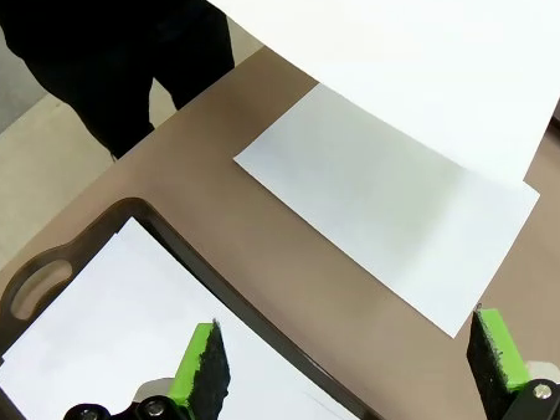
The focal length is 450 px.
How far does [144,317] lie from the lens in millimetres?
411

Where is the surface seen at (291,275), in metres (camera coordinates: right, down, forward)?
(0.010, 0.064, 0.437)

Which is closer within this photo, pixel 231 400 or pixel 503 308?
pixel 231 400

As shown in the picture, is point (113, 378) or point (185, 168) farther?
point (185, 168)

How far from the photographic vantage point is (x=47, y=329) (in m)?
0.401

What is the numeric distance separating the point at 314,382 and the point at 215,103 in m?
0.327

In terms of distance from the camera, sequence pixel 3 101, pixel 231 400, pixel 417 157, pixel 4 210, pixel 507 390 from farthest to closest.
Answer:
pixel 3 101
pixel 4 210
pixel 417 157
pixel 231 400
pixel 507 390

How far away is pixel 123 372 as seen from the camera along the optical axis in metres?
0.390

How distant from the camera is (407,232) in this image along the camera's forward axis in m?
0.457

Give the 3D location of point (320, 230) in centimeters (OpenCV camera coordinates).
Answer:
(4.2, 2.1, 45.6)

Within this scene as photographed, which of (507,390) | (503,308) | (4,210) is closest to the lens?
(507,390)

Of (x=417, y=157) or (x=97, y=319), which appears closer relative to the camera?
(x=97, y=319)

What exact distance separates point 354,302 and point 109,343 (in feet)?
0.794

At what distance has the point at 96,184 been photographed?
470 mm

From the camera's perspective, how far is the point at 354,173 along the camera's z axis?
19.01 inches

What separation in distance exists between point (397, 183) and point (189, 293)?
25.0 cm

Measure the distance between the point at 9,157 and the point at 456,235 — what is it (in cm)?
170.4

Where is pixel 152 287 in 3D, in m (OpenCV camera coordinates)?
(-0.125, 0.075, 0.422)

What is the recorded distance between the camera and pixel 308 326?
0.418 metres

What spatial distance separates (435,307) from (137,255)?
0.303 meters

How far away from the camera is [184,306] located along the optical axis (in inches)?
16.35

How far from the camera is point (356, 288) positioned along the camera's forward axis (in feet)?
1.418

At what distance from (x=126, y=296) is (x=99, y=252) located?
0.177 feet
